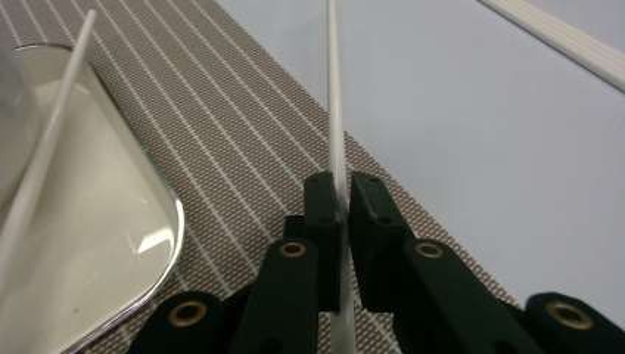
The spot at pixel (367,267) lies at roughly 8 cm from the camera.
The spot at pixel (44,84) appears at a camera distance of 17 cm.
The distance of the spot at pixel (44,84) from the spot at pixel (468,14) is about 26 cm.
